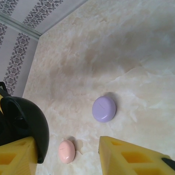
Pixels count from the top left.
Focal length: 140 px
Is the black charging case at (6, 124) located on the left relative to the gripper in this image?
Yes
